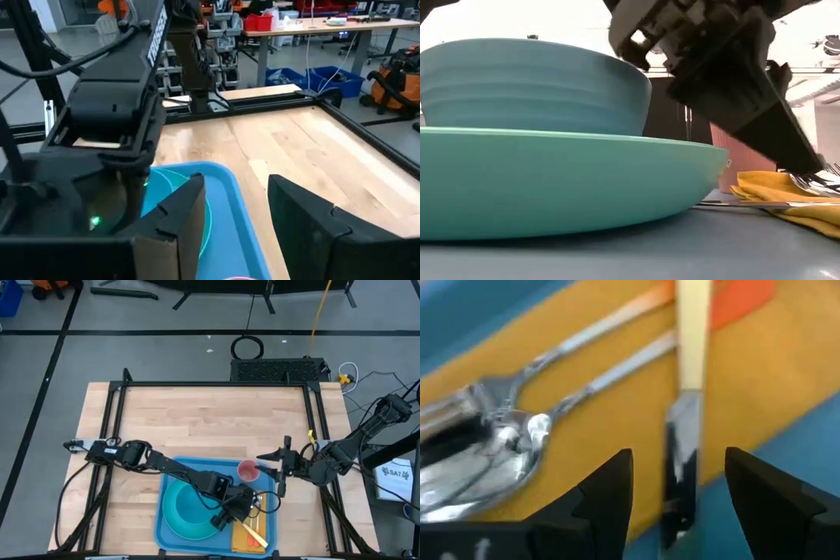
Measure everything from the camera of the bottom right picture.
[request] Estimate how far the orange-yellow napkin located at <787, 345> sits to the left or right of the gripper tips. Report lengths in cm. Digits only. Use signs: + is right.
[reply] 6
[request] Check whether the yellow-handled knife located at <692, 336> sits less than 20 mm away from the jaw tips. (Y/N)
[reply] N
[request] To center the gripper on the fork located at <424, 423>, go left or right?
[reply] left
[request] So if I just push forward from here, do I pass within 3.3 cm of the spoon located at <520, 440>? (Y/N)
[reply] N
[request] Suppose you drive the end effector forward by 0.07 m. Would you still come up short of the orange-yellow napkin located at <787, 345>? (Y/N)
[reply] N
